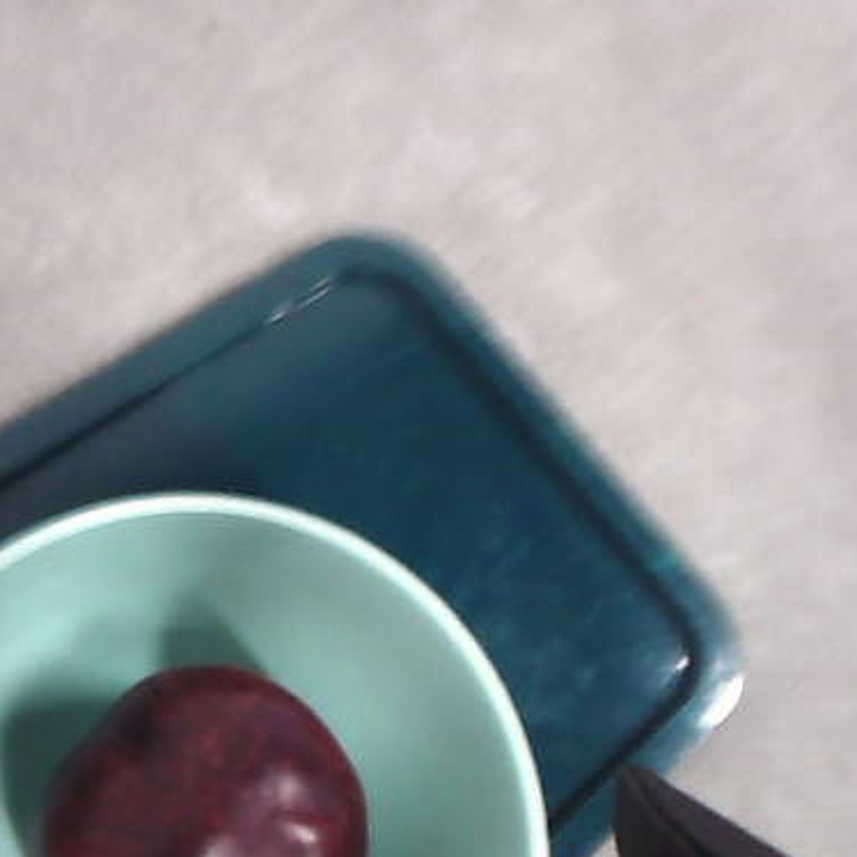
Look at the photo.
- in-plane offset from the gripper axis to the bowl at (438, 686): right by 0.025 meters, down by 0.026 meters
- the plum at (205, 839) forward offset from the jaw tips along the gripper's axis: 0.041 meters
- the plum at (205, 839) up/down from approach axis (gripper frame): down by 0.035 meters
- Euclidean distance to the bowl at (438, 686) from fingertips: 0.085 meters
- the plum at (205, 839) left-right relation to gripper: left
